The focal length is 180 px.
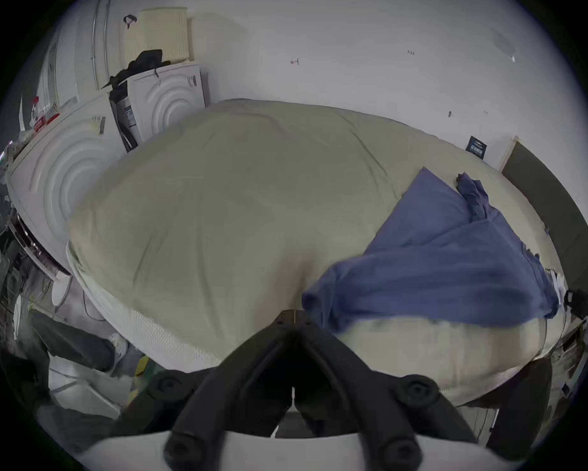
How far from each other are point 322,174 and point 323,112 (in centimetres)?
56.9

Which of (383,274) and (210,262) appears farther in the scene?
(210,262)

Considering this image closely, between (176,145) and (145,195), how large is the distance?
25.4 cm

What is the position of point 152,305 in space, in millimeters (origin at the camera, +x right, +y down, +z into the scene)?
(-170, 83, 162)

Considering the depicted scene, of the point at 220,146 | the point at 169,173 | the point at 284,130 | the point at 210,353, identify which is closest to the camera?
the point at 210,353

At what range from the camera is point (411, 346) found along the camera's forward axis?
0.146m

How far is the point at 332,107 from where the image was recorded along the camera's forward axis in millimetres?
885

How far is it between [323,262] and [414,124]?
115.6cm

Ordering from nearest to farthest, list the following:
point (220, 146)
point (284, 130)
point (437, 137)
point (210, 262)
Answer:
point (210, 262) < point (220, 146) < point (284, 130) < point (437, 137)

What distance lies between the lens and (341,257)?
0.703 feet

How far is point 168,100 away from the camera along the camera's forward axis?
620mm

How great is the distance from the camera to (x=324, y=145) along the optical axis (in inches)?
16.08

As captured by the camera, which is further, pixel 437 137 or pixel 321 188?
pixel 437 137

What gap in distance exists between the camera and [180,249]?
0.212 m

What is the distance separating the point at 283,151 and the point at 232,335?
366 mm

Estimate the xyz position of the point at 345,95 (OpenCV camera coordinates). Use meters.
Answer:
(0.296, -0.809, 0.812)

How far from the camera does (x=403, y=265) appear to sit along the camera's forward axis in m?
0.185

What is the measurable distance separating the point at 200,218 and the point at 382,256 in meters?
0.255

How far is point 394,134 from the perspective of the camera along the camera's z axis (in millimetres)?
564

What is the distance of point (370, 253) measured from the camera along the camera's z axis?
209 mm

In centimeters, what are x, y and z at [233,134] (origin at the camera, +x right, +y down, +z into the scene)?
(-17.6, -29.6, 45.6)

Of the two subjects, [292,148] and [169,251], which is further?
[292,148]

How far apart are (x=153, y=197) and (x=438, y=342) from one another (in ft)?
1.681
